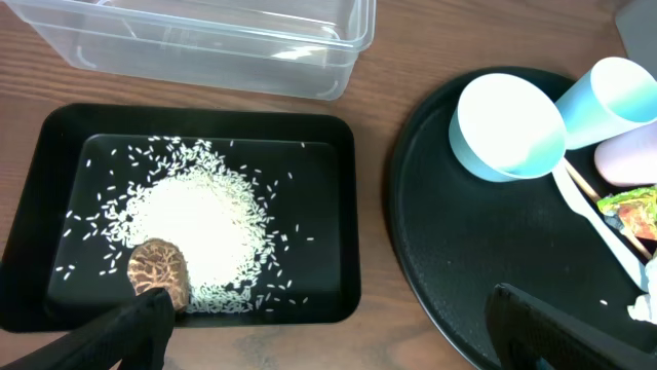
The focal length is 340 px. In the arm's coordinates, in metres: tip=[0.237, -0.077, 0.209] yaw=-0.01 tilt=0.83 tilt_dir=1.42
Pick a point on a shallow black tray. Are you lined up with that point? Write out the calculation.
Shallow black tray: pixel (46, 303)
Where the gripper would land if lowered straight down: (290, 308)
Error right in the picture: about -0.198 m
Error up in the picture: about 0.000 m
Picture right, in the arm's axes = (cos(yaw), sin(yaw)) = (cos(-0.01), sin(-0.01)) = (1.000, -0.010)
Picture up, in the arm's axes = (-sin(yaw), cos(yaw)) = (0.010, 1.000)
Move = error right * picture right + error up * picture up = -0.198 * (1.000, -0.010) + 0.000 * (0.010, 1.000) = (-0.198, 0.002) m
Target = tip + move = (0.237, -0.077) + (-0.198, 0.002) = (0.039, -0.075) m
Length of the move = sqrt((-0.198)^2 + 0.002^2) = 0.198 m
Lined up (within 0.02 m)? 0.198 >= 0.02, so no
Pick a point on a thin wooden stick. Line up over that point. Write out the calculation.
Thin wooden stick: pixel (578, 179)
Where the gripper would land if lowered straight down: (290, 308)
Error right in the picture: about 0.316 m
Error up in the picture: about 0.140 m
Picture right, in the arm's axes = (cos(yaw), sin(yaw)) = (cos(-0.01), sin(-0.01)) = (1.000, -0.010)
Picture up, in the arm's axes = (-sin(yaw), cos(yaw)) = (0.010, 1.000)
Move = error right * picture right + error up * picture up = 0.316 * (1.000, -0.010) + 0.140 * (0.010, 1.000) = (0.317, 0.137) m
Target = tip + move = (0.237, -0.077) + (0.317, 0.137) = (0.554, 0.060) m
Length of the move = sqrt(0.317^2 + 0.137^2) = 0.345 m
Lined up before moving (within 0.02 m)? 0.345 >= 0.02, so no
